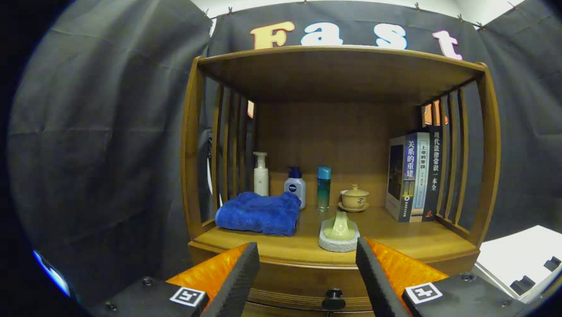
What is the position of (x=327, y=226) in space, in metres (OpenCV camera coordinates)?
(0.087, 0.151, 0.378)

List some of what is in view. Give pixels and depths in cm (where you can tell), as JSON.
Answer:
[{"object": "saucer", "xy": [354, 210], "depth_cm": 55.0}, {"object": "blue cap", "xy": [295, 172], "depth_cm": 60.2}, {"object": "cabinet", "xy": [335, 177]}, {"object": "countertop", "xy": [405, 242], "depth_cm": 32.8}]

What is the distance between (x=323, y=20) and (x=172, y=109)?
109.7 cm

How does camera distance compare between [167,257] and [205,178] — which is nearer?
[167,257]

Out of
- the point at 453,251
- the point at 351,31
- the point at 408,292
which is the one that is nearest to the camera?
the point at 408,292

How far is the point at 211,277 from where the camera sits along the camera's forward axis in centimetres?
9.4

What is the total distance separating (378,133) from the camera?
0.60 metres

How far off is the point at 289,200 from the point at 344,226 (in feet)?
0.52

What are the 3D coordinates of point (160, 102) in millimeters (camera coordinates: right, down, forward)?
(-629, -325, 908)

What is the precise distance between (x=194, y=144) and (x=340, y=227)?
1.056 ft

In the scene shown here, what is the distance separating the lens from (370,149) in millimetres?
611

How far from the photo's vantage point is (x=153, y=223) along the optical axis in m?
0.82

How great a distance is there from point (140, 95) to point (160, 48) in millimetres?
351

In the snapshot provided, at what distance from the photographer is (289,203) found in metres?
0.45

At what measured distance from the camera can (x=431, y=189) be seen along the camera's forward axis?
0.41 m

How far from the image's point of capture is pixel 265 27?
114.3cm

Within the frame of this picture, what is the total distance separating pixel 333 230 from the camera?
0.34 meters

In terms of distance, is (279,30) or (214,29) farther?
(214,29)
